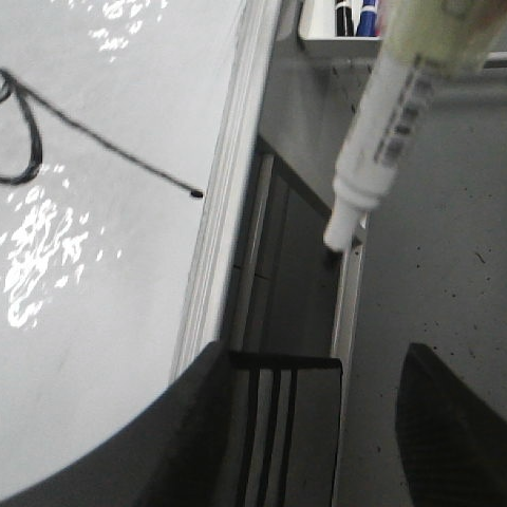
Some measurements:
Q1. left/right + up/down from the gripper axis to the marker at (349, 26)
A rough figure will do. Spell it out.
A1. Right: three centimetres / up: eight centimetres.

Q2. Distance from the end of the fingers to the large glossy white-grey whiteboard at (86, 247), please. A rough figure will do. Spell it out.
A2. Sixteen centimetres.

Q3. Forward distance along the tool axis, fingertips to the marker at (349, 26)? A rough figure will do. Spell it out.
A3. Thirty-nine centimetres.

